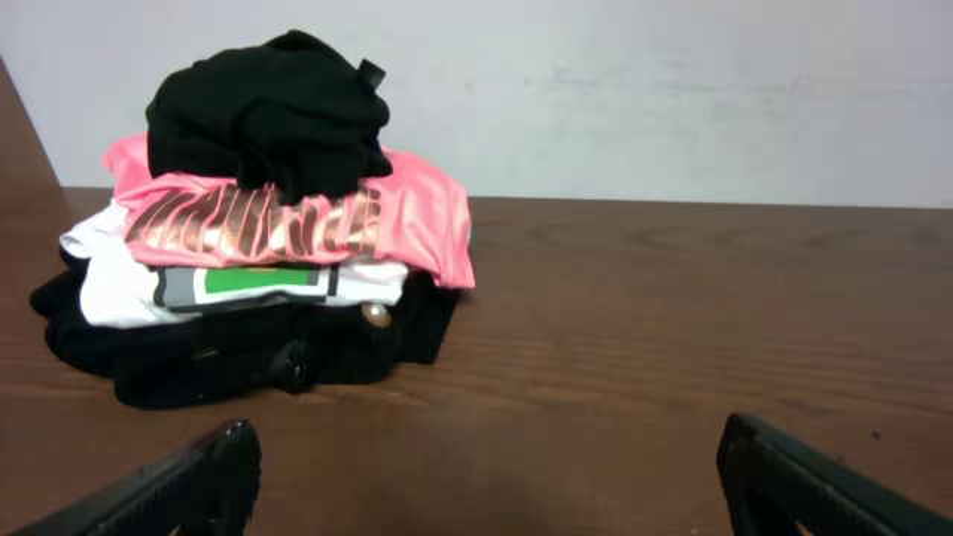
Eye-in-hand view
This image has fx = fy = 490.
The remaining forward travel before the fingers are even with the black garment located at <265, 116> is 9.1 inches.
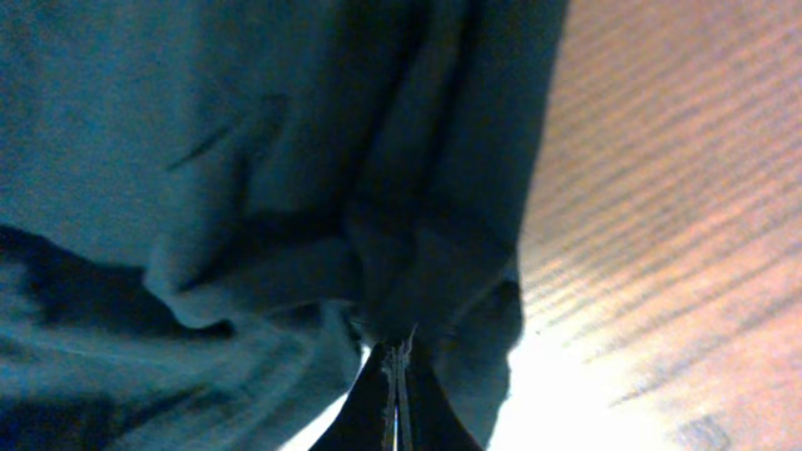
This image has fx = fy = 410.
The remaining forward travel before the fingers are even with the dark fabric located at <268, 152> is 2.1 inches.
